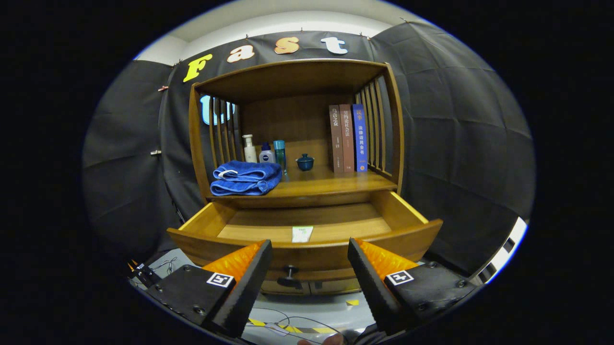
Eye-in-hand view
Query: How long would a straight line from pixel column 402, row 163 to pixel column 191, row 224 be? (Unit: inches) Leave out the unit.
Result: 21.0
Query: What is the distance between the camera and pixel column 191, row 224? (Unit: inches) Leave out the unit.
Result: 10.6
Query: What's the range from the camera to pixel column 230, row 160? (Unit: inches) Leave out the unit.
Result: 21.5
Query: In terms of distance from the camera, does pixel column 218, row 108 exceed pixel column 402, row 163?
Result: yes
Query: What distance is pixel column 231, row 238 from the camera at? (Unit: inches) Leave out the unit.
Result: 13.9
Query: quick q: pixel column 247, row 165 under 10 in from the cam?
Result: no
